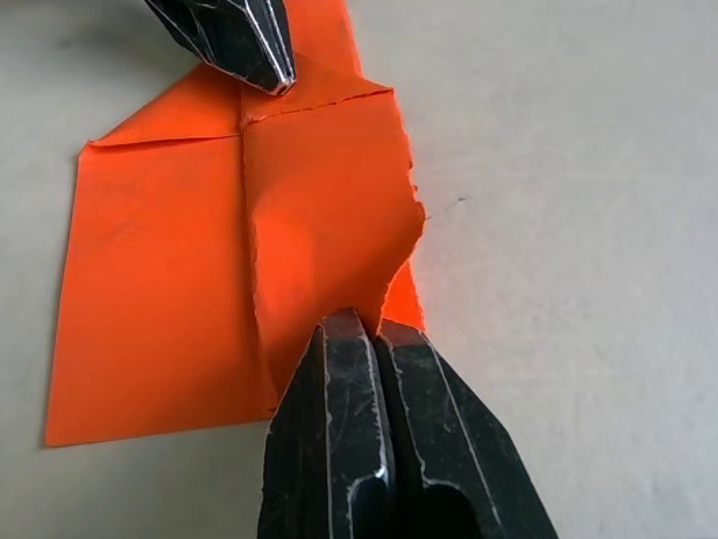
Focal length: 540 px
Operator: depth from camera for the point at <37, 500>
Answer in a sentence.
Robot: I'd say 8.8 centimeters.
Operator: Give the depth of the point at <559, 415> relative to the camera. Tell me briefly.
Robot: Estimated at 9.6 centimeters.
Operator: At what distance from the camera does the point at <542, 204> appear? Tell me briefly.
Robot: 11.8 centimeters, roughly.
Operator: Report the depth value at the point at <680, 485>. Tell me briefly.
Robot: Around 9.2 centimeters.
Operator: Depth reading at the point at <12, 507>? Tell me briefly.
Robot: Maybe 8.8 centimeters.
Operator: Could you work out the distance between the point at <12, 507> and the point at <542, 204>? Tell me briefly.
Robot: 11.8 centimeters
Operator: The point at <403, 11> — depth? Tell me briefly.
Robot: About 14.8 centimeters from the camera.
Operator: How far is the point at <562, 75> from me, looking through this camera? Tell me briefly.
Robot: Estimated at 13.8 centimeters.
